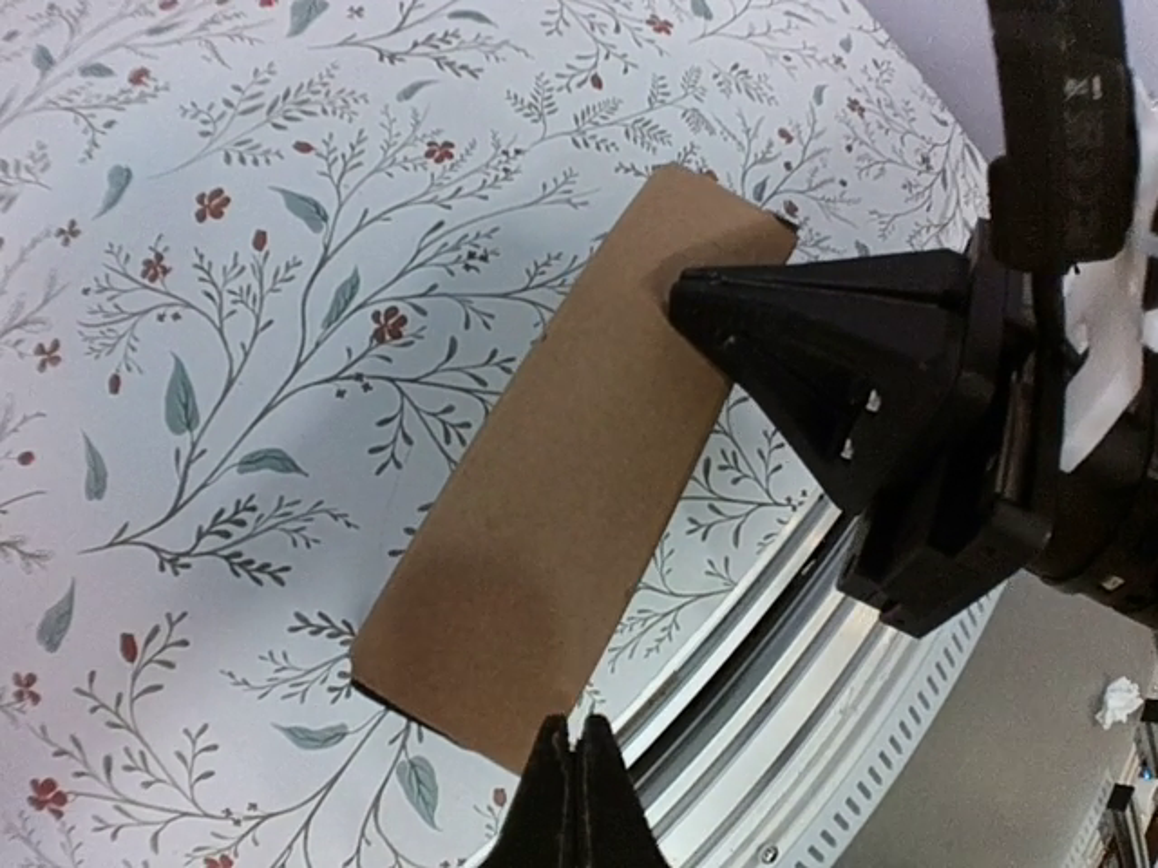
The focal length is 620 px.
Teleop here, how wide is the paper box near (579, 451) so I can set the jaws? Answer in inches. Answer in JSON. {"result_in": 2.1}
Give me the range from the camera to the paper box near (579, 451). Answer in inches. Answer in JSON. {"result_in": 6.1}
